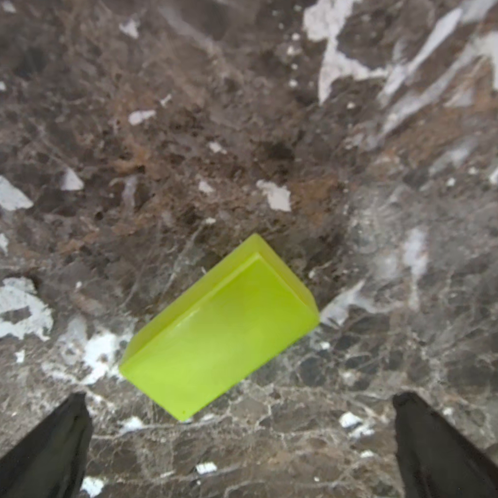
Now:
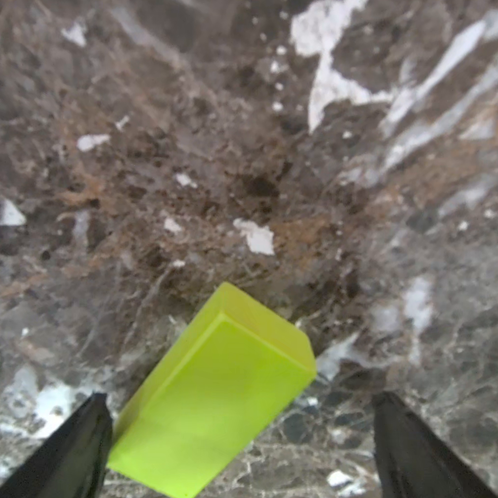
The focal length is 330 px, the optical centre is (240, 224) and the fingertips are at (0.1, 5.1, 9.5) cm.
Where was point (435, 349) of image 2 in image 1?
[431, 295]
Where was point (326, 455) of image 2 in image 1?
[338, 397]
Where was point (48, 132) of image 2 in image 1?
[105, 109]
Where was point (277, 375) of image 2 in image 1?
[286, 309]
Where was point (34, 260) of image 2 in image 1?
[89, 220]
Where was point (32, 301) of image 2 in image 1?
[85, 257]
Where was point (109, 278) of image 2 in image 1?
[152, 235]
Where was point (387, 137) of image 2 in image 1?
[384, 106]
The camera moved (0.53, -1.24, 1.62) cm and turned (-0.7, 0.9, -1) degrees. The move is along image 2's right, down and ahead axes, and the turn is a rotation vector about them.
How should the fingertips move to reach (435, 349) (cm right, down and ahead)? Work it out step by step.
Same point in image 1: (431, 295)
Lens distortion: small
Corrected for the turn = (431, 295) rotated by (0.7, -0.9, 1) degrees = (422, 293)
Disparity in y = 293 - 349 = -56 px
Pixels from centre = 293 - 224 = 69 px
Depth = (focal length * move down - pixels from centre * move ahead) / disparity = (330 * (-1.24) - 69 * 1.62) / (-56) = (-409.2 - 111.78) / (-56) = -520.98 / (-56) = 9.3 cm
Right of the camera: about 5.5 cm
Down from the camera: about 3.3 cm
From the fingertips = (right, down, depth) - fingertips = (5.5, 3.3, 9.3) - (0.1, 5.1, 9.5) = (5.4, -1.8, -0.2) cm
Would closing now pinch that exact spot? no
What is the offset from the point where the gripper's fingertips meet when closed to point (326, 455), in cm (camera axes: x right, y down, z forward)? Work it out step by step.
Same point in image 1: (338, 397)
Lens distortion: small
Corrected for the turn = (338, 397) rotated by (0.7, -0.9, 1) degrees = (329, 393)
Disparity in y = 393 - 455 = -62 px
Pixels from centre = 393 - 224 = 169 px
Depth = (focal length * move down - pixels from centre * move ahead) / disparity = (330 * (-1.24) - 169 * 1.62) / (-62) = (-409.2 - 273.78) / (-62) = -682.98 / (-62) = 11.0 cm
Right of the camera: about 2.9 cm
Down from the camera: about 7.2 cm
From the fingertips = (right, down, depth) - fingertips = (2.9, 7.2, 11.0) - (0.1, 5.1, 9.5) = (2.8, 2.1, 1.5) cm
Would closing now pinch that exact spot? no
